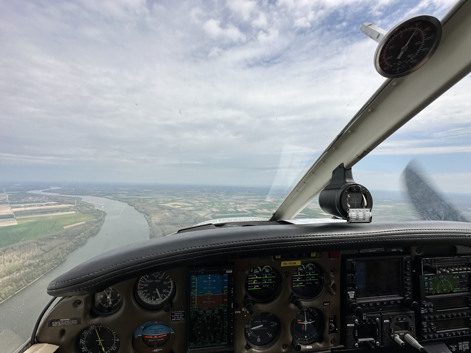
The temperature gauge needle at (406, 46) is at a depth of 20 centimeters.
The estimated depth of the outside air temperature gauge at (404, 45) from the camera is 20 centimeters.
